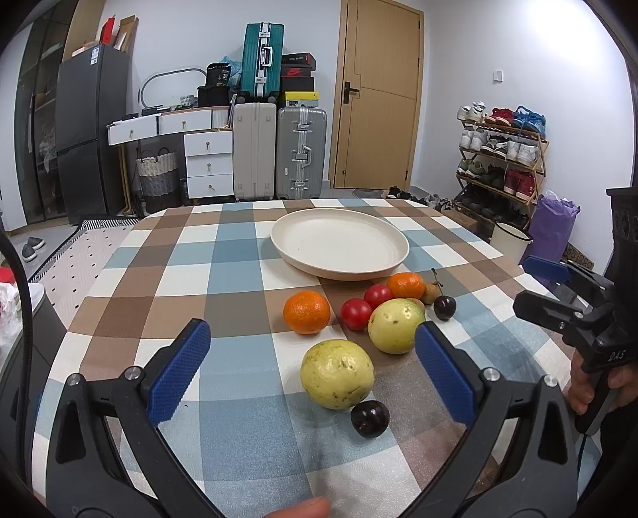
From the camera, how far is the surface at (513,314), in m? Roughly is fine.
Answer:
0.23 m
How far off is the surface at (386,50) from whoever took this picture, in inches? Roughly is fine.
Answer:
68 in
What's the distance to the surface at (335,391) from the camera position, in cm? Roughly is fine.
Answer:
13 cm
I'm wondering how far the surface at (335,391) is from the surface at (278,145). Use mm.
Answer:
1695 mm
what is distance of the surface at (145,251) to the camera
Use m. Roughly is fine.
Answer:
0.32 m
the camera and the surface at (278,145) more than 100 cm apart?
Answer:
Yes
